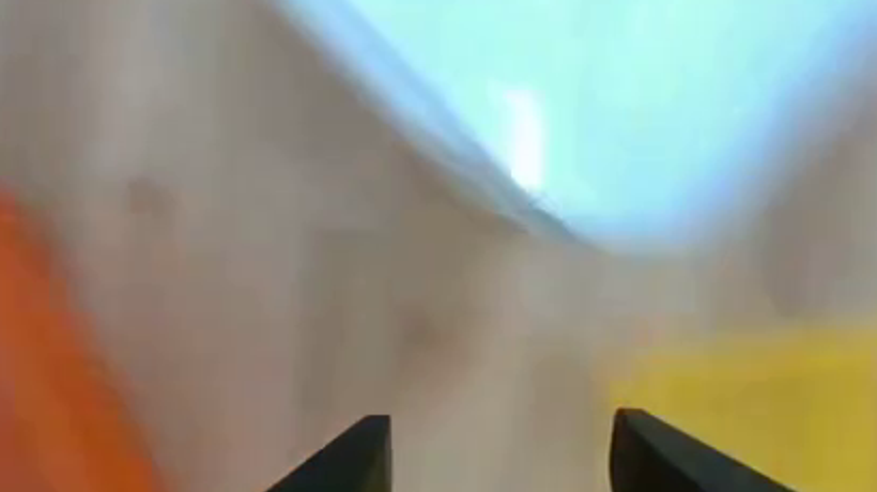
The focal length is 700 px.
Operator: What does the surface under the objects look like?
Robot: It is a blurry greyish-brown surface that looks like wood.
Operator: Up or down, and how much, to bring the fingers in line with the spot located at 640,65 in the wrist camera picture?
Robot: Shift 2.2 in up to line up.
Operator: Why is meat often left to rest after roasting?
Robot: Resting lets the juices settle back into the meat so it stays moist when cut.
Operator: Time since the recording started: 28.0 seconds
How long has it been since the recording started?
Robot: 28.0 seconds
Operator: Going by the picture from the wrist, should the gripper shift up or shift down to point at the spot located at 873,469?
Robot: I'd say down.
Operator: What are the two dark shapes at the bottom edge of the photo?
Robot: The gripper's finger tips
Operator: The spot located at 873,469 - right of the hand or not? Yes or no?
Robot: yes
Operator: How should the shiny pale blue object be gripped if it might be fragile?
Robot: Gently, by its edge
